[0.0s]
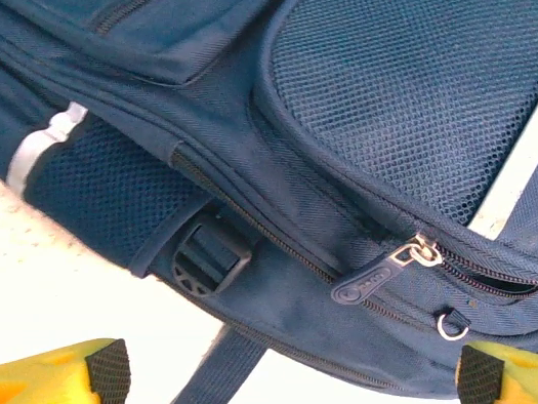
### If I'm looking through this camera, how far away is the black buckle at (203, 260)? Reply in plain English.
The black buckle at (203, 260) sits 7.8 in from the camera.

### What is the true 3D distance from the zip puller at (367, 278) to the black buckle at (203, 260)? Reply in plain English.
From the zip puller at (367, 278) to the black buckle at (203, 260) it is 3.3 in.

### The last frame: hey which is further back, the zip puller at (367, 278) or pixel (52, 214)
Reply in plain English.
Of the zip puller at (367, 278) and pixel (52, 214), the camera is farther from pixel (52, 214).

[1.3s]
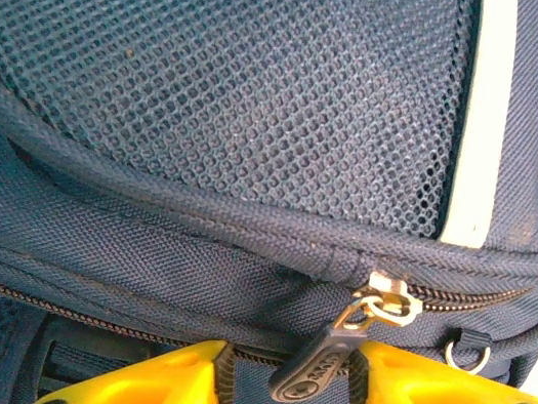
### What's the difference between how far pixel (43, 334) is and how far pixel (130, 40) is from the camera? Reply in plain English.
The difference in camera distance, pixel (43, 334) minus pixel (130, 40), is 2.1 in.

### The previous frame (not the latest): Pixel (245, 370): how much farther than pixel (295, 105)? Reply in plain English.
The depth gap between pixel (295, 105) and the farther pixel (245, 370) is 3.3 in.

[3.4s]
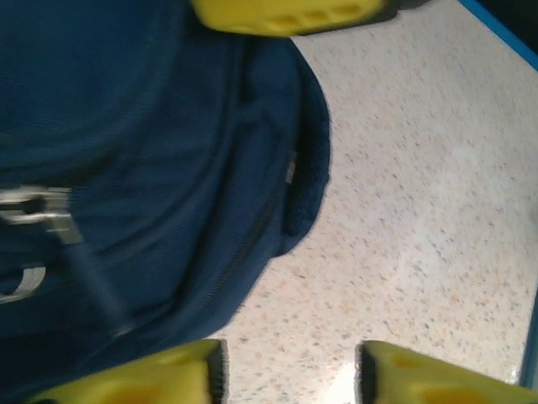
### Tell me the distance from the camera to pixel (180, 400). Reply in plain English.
From the viewpoint of this photo, pixel (180, 400) is 2.5 in away.

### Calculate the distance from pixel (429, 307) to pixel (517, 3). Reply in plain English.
The segment joining pixel (429, 307) and pixel (517, 3) has a length of 17.5 in.

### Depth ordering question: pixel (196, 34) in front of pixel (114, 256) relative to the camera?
nope

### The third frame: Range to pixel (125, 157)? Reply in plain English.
The depth of pixel (125, 157) is 4.5 in.

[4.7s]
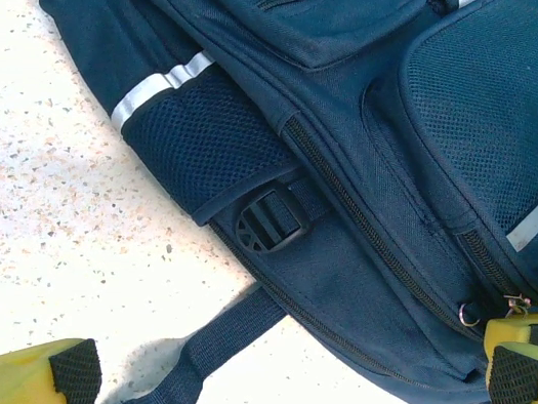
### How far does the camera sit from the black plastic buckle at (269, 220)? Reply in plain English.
The range from the camera to the black plastic buckle at (269, 220) is 8.9 in.

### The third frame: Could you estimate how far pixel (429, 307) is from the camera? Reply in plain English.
The camera's distance to pixel (429, 307) comes out to 10.7 in.

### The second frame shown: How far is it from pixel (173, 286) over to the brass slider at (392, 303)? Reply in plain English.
A straight line from pixel (173, 286) to the brass slider at (392, 303) would be 1.8 in long.

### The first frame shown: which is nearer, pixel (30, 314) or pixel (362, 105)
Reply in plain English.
When pixel (30, 314) and pixel (362, 105) are compared by distance to the camera, the closer is pixel (362, 105).

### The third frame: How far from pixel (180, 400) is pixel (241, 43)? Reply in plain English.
The real-world distance between pixel (241, 43) and pixel (180, 400) is approximately 5.8 in.

